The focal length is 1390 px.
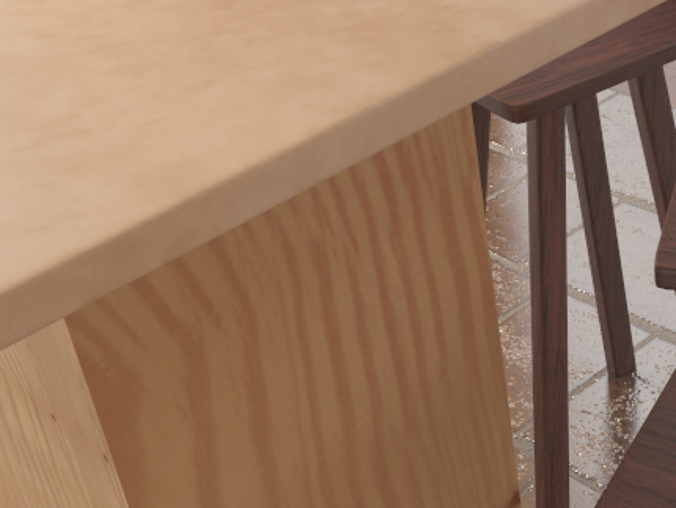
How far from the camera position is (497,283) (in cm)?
311

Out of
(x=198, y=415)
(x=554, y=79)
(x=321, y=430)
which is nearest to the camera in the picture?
(x=198, y=415)

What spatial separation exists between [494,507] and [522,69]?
35.8 inches

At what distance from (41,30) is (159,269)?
0.86 ft

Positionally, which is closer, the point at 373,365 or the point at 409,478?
the point at 373,365

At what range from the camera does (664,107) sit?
85.0 inches

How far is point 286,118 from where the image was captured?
1.05 metres

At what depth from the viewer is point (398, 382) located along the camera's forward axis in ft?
5.53

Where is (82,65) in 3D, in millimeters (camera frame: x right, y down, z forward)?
(-210, -155, 1198)

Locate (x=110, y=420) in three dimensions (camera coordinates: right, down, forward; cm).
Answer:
(-23, 17, 143)

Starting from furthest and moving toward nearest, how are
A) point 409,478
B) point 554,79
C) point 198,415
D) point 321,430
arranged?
point 554,79, point 409,478, point 321,430, point 198,415

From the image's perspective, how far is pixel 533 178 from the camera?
210 centimetres

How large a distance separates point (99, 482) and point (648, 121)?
3.52ft

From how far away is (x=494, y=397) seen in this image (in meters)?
1.81

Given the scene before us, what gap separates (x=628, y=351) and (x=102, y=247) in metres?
1.94

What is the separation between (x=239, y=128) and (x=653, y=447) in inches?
19.9

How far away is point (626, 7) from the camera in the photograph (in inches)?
46.9

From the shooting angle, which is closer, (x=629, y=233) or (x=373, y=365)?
(x=373, y=365)

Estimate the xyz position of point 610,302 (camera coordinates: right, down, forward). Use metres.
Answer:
(0.52, 0.09, 2.63)

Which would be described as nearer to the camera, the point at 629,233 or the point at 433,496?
the point at 433,496

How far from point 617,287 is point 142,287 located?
1.41 m

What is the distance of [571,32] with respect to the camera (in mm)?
1157

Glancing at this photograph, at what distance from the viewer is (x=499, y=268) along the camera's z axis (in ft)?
10.4
